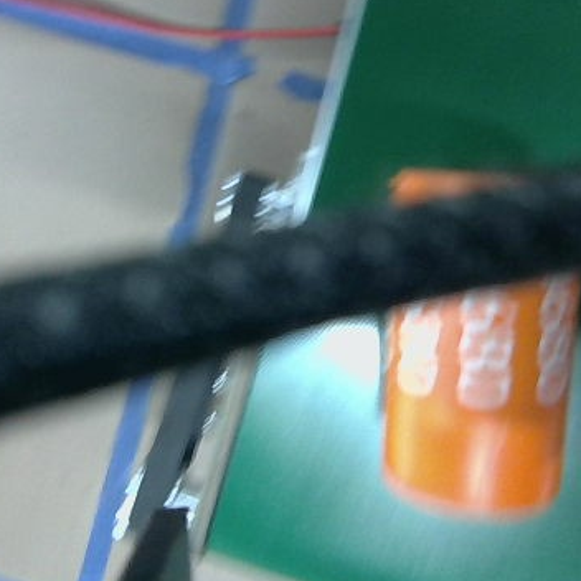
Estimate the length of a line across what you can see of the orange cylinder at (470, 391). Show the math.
Actual size ≈ 4.5 cm
Endpoints: (385, 384), (566, 399)
Size in the image = sqrt((566 - 385)^2 + (399 - 384)^2) = 182 px
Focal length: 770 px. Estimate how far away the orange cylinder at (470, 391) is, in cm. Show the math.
Distance from the camera = focal length * actual size / size in the image = 770 * 4.5 / 182 = 19.0 cm
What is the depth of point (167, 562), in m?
0.129
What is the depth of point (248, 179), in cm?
24.8
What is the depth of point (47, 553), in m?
0.319
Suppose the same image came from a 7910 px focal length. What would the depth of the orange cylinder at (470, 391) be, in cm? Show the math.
Distance from the camera = focal length * actual size / size in the image = 7910 * 4.5 / 182 = 195.6 cm
